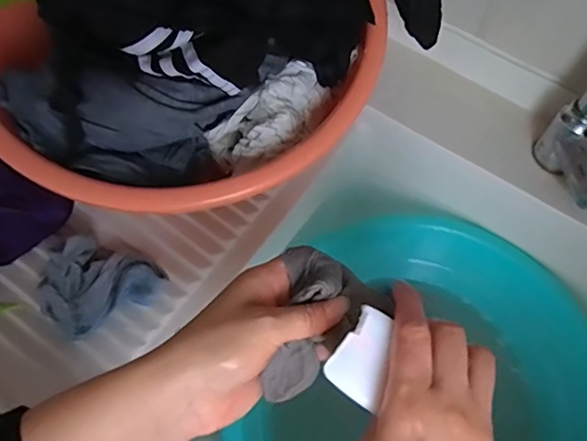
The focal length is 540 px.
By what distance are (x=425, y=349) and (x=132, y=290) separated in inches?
10.85

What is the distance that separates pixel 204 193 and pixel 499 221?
399 millimetres

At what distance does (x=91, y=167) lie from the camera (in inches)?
17.11

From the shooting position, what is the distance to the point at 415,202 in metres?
0.672

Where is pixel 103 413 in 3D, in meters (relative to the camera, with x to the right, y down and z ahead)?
(-0.101, 0.102, 0.310)

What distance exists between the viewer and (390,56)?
0.591m

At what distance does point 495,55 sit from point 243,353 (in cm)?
40.5

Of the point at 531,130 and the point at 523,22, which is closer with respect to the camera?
the point at 523,22

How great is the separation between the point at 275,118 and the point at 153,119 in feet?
0.325

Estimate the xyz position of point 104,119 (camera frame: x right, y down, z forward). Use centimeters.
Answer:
(-14.5, -8.0, 42.1)

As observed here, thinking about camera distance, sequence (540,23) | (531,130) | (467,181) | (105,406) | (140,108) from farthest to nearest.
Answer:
(467,181) → (531,130) → (540,23) → (140,108) → (105,406)

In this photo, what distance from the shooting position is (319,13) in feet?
1.491

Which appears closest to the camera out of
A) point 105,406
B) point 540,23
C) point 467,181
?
point 105,406

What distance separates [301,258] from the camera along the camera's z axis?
372 millimetres

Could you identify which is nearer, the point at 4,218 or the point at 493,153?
the point at 4,218

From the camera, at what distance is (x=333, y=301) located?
0.355 m

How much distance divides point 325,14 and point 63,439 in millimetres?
362

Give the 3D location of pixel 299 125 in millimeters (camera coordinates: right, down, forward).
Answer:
(6, -85, 471)

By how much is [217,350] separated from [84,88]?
0.237m

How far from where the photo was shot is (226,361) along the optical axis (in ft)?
1.060

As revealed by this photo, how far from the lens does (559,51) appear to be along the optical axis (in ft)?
1.608

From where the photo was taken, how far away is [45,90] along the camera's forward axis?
1.407ft

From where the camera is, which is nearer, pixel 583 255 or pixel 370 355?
pixel 370 355
